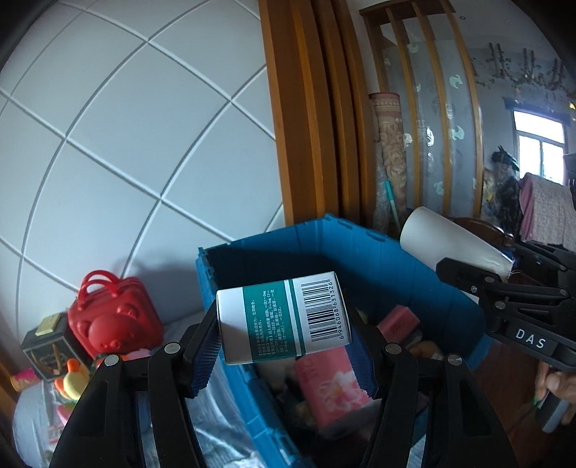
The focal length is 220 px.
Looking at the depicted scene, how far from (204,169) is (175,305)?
0.50 meters

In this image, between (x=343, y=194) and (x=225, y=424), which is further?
(x=343, y=194)

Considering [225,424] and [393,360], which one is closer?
[393,360]

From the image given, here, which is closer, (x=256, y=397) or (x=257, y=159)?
(x=256, y=397)

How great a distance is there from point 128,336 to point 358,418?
24.47 inches

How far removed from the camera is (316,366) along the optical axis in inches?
9.06

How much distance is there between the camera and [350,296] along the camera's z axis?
2.023 feet

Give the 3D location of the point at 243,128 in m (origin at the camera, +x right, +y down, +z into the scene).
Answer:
(-0.159, -0.382, 0.729)

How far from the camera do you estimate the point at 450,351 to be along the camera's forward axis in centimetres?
31.5

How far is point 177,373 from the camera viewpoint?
6.0 centimetres

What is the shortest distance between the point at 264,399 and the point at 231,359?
0.409 ft

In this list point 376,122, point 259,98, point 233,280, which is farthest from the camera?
point 376,122

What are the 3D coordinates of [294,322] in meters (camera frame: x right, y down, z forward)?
(0.003, 0.038, 0.089)

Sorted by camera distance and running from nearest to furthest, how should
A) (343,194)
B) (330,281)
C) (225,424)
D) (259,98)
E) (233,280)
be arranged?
(330,281), (225,424), (233,280), (259,98), (343,194)

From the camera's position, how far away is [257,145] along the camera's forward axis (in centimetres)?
77.5

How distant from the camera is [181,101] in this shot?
57.4 centimetres

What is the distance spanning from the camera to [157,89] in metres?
0.51

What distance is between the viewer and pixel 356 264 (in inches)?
22.59

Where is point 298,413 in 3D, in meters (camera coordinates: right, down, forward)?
(0.014, 0.218, 0.207)

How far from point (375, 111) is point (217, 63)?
820 mm

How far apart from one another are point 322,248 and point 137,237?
605 millimetres

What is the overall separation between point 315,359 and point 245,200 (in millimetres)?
655

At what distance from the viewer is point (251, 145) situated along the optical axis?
76.4 centimetres
